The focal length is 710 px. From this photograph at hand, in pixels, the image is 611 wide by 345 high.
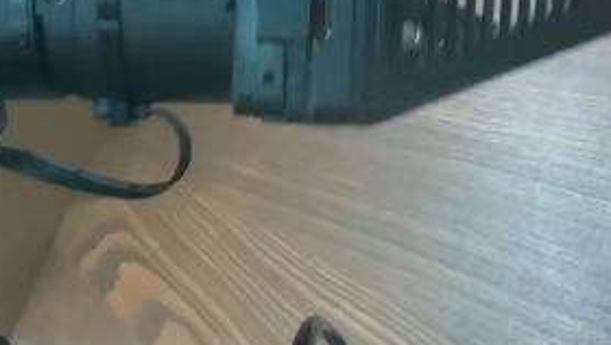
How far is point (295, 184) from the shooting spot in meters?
0.574

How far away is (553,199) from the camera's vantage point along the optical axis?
0.397 m

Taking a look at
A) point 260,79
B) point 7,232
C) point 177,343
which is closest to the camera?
point 260,79

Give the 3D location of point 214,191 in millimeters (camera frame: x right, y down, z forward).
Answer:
(-85, 18, 661)

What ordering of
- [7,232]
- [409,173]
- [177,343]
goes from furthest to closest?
[7,232] > [177,343] > [409,173]

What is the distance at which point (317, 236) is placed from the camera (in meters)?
0.531

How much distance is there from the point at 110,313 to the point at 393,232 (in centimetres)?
37.8

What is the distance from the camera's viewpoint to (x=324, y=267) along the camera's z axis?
1.687 feet

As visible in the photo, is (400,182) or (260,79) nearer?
(260,79)

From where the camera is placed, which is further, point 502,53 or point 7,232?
point 7,232

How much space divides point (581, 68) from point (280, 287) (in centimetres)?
26.5

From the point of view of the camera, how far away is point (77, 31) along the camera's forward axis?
0.200 metres

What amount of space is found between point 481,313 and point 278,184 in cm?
23.5

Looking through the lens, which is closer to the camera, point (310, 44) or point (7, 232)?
point (310, 44)

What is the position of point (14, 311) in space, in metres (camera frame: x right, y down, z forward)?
(-0.380, 0.181, 0.905)

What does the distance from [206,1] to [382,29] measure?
0.059 meters

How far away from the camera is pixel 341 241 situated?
0.511m

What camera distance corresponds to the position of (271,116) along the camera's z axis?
179 mm

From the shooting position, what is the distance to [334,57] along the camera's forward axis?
0.528 feet

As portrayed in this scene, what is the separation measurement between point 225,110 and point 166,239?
14.0 cm

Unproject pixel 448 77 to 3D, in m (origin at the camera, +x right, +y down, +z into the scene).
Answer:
(0.034, -0.022, 0.170)

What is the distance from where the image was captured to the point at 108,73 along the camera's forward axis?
0.205m

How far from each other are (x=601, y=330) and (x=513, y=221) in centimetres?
8.3
